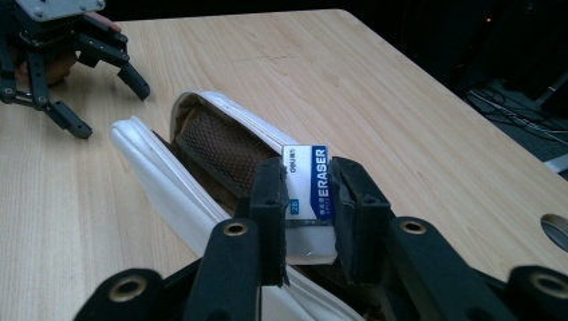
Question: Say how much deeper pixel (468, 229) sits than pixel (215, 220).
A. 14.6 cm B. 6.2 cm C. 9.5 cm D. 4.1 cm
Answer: A

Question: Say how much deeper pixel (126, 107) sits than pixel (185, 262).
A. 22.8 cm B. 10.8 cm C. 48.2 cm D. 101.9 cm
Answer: B

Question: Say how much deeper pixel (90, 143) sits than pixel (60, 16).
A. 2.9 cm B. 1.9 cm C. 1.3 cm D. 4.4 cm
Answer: D

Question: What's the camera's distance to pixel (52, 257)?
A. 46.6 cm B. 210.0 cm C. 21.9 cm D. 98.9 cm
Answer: C

